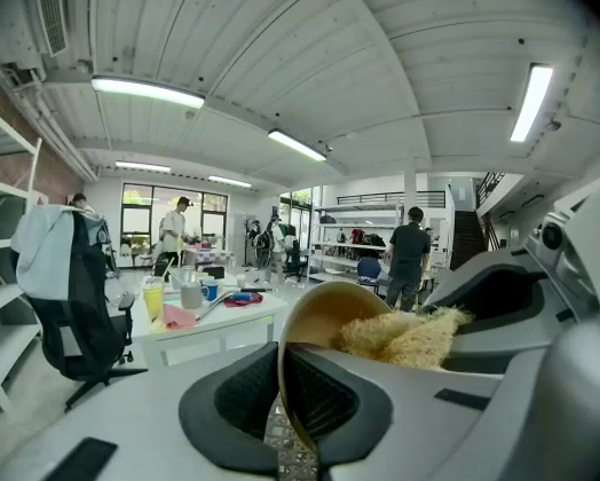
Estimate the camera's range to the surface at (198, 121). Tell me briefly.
I'd estimate 223 cm.
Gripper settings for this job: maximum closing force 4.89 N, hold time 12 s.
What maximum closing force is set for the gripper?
4.89 N
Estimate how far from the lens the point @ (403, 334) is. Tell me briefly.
10 cm or so.
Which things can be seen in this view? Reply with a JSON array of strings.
["gripper jaws", "round cup-like container", "shaggy yellowish material", "white table", "yellow cup", "blue mug", "pink cloth", "office chair", "shelves", "people", "staircase", "windows", "ceiling lights"]
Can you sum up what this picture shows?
A wide-angle view of a bright white workshop where dark-padded gripper jaws hold a tilted round container near some shaggy yellowish material, with a cluttered table, shelves and several people behind.
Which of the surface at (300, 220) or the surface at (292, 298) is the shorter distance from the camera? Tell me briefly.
That's the surface at (292, 298).
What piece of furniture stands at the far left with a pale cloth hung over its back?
A black office chair
